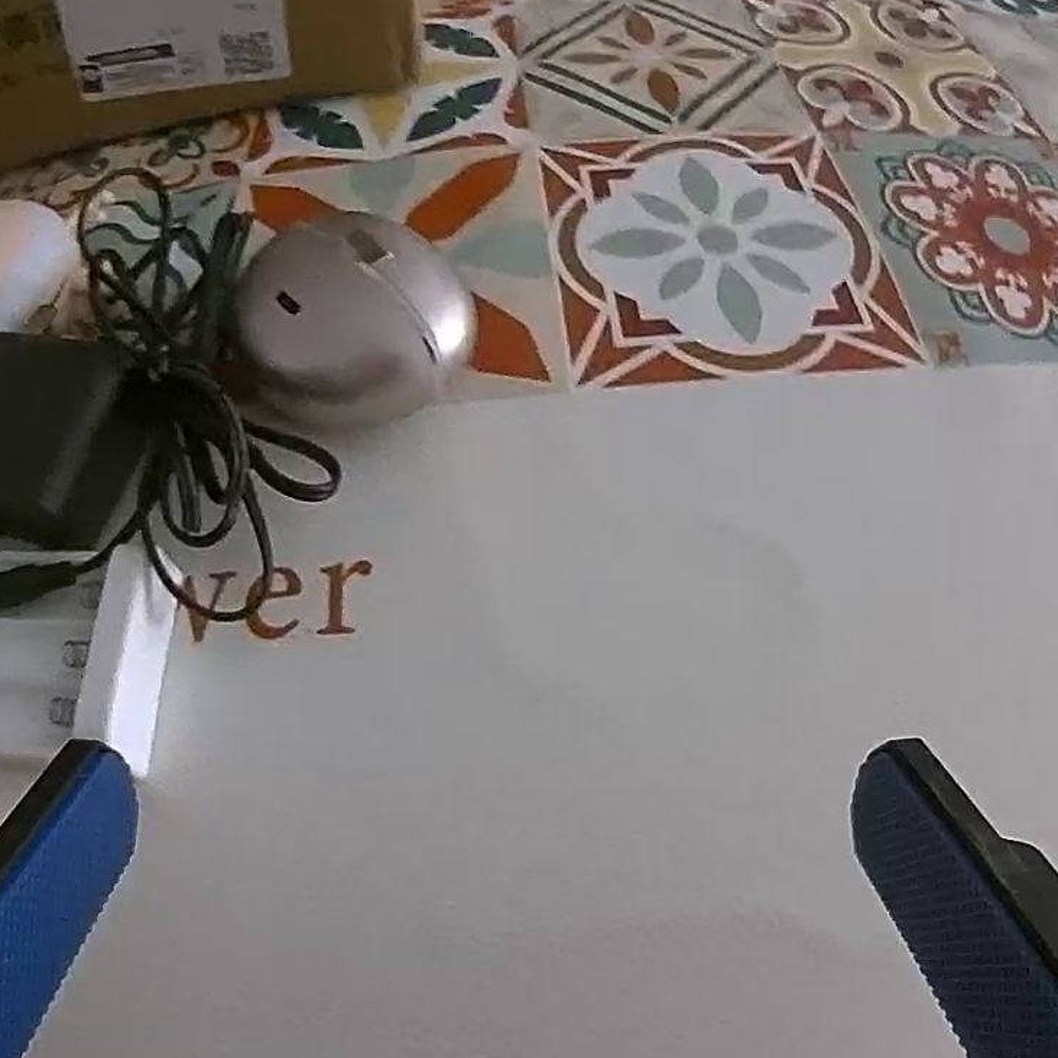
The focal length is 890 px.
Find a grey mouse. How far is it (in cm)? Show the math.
Position in the image: (354, 325)
Edges: (251, 369), (452, 268)
Apparent size = sqrt((452 - 251)^2 + (369 - 268)^2) = 225 px
Real size: about 4.9 cm
Depth = focal length * real size / apparent size = 890 * 4.9 / 225 = 19.4 cm
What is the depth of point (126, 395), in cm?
18.8
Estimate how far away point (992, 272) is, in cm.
21.8
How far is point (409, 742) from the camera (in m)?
0.165
